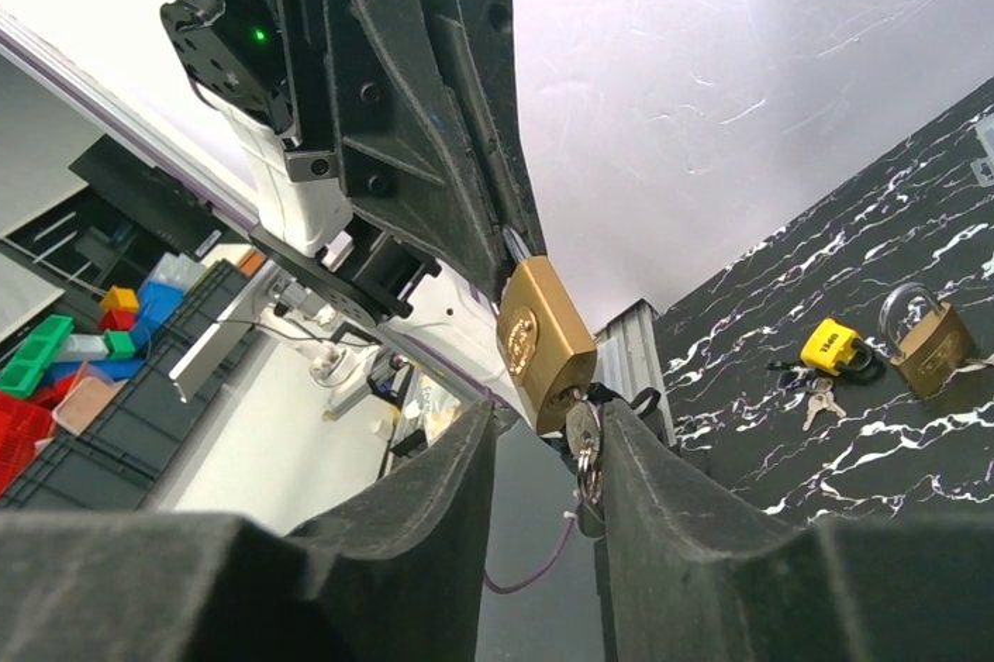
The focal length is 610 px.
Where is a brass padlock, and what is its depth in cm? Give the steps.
Position in the image: (934, 351)
Opposite edges: (891, 359), (954, 311)
Size in pixels = √((954 - 891)² + (359 - 311)²) = 79 px
Physical size ≈ 6.1 cm
Distance = focal length · physical size / size in pixels = 610 · 6.1 / 79 = 47.1 cm
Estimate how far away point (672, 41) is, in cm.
71.0
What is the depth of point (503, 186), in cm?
17.0
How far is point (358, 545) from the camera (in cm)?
6.4
